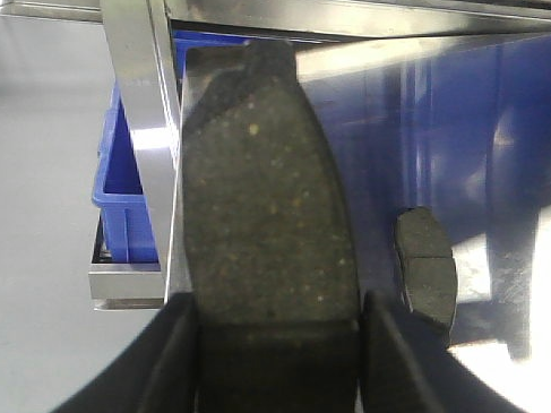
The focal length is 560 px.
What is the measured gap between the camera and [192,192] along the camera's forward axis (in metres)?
0.106

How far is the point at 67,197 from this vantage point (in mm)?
1424

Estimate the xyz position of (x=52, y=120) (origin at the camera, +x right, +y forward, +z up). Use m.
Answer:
(-0.668, 1.679, 0.258)

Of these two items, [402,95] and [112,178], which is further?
[112,178]

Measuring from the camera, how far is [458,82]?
0.543 m

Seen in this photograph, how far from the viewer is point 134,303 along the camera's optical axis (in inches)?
41.34

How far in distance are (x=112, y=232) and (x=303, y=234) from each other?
86.5 centimetres

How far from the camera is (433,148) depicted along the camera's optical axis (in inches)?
18.43

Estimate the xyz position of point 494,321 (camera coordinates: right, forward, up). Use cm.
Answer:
(13.4, 34.4, -7.1)

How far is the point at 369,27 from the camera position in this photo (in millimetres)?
602

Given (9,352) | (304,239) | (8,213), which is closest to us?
(304,239)

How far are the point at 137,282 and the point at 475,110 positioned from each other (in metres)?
0.667

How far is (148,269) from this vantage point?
0.960 m

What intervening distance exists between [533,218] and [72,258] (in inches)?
42.68

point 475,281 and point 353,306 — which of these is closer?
point 353,306

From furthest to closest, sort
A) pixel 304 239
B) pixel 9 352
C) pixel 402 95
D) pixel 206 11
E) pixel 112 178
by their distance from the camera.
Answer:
pixel 9 352 > pixel 112 178 > pixel 206 11 > pixel 402 95 > pixel 304 239

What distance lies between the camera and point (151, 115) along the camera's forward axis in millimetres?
638

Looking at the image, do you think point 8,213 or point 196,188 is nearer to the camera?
point 196,188

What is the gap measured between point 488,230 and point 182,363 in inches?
13.62

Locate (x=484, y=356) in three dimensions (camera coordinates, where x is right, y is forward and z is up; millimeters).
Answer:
(121, 326, -87)

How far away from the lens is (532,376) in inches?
12.48

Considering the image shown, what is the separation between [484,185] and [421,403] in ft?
1.267

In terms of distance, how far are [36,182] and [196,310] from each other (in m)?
1.489
